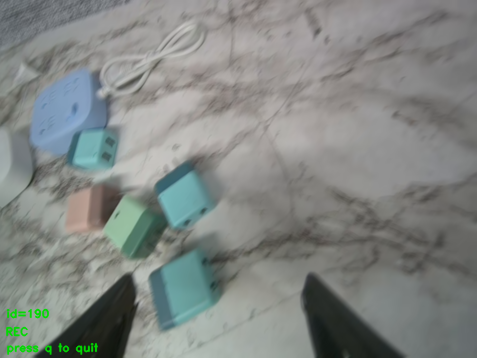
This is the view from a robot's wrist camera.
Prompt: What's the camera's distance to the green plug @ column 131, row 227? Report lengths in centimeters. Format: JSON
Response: {"answer_cm": 17.9}

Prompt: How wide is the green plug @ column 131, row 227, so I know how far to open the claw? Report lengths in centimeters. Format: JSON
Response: {"answer_cm": 5.0}

